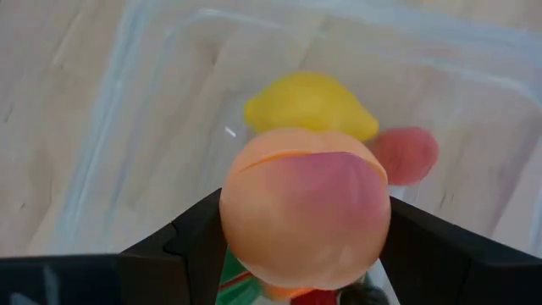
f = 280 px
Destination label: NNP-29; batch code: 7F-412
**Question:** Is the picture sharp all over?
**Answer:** No, it is rather soft and blurry, especially in the background.

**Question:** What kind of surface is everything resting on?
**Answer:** A light wood-look surface

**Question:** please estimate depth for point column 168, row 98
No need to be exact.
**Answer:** 0.16 meters

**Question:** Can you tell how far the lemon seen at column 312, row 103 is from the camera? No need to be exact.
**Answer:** 0.11 meters

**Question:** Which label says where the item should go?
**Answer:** NNP-29

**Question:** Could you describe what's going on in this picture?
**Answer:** A gripper with dark jaws is holding a peach-like item with a pink blush above a clear plastic container. Inside the container are a yellow lemon-shaped item, a small red rounded item and some partly hidden colourful things. The container sits on a pale surface with a wood-like look.

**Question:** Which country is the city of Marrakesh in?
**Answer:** Marrakesh is in Morocco.

